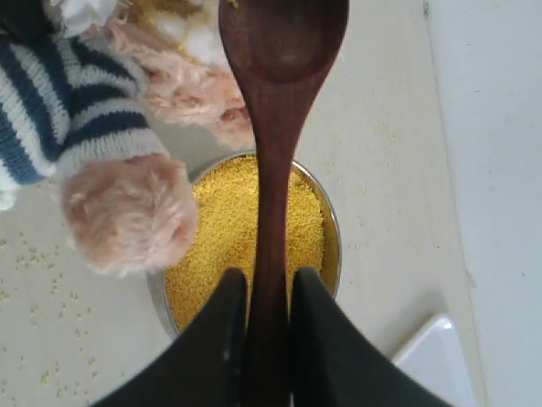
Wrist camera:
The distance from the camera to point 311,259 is 33 cm.
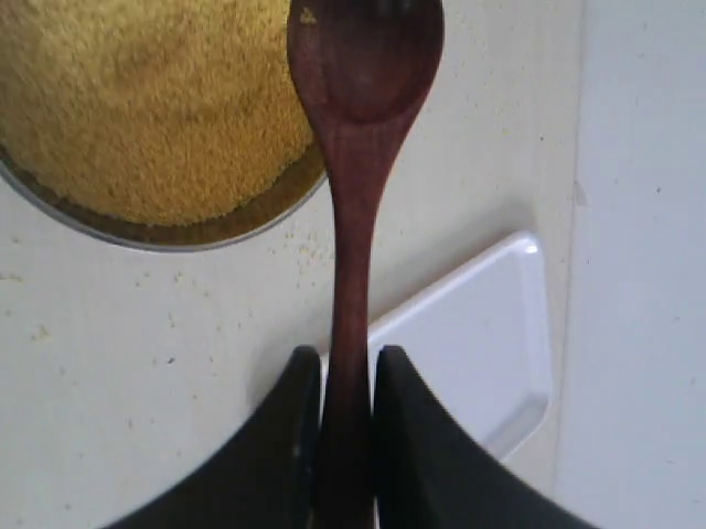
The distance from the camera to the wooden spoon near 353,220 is 10 cm.
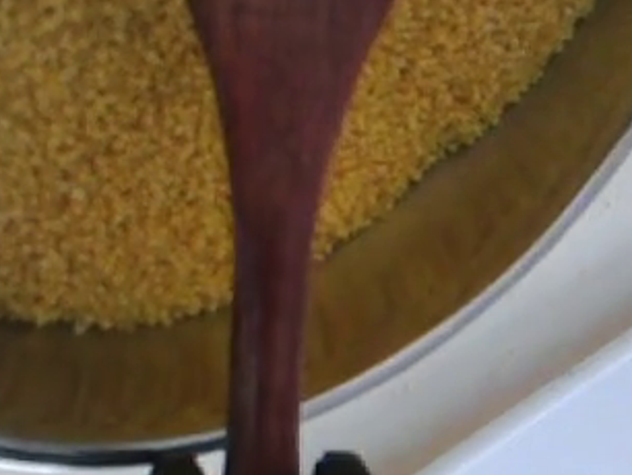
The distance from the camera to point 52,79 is 12 cm.
